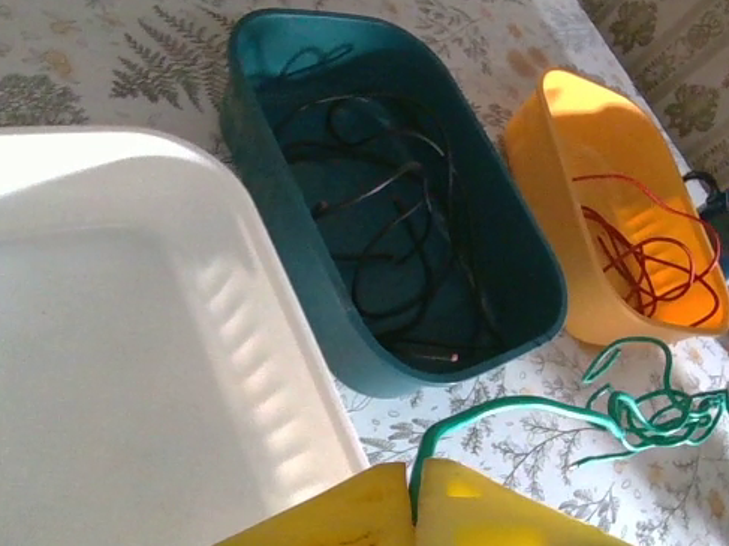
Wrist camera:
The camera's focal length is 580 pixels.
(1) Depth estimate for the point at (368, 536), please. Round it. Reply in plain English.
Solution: Seen from the camera, the point at (368, 536) lies at a depth of 7 cm.
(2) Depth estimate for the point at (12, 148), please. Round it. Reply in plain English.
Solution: Seen from the camera, the point at (12, 148) lies at a depth of 24 cm.
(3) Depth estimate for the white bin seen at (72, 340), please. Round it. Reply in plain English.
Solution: Seen from the camera, the white bin seen at (72, 340) lies at a depth of 27 cm.
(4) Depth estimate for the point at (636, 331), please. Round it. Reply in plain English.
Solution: Seen from the camera, the point at (636, 331) lies at a depth of 40 cm.
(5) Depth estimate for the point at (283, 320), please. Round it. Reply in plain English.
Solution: Seen from the camera, the point at (283, 320) lies at a depth of 26 cm.
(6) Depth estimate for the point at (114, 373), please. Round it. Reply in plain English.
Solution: Seen from the camera, the point at (114, 373) lies at a depth of 28 cm.
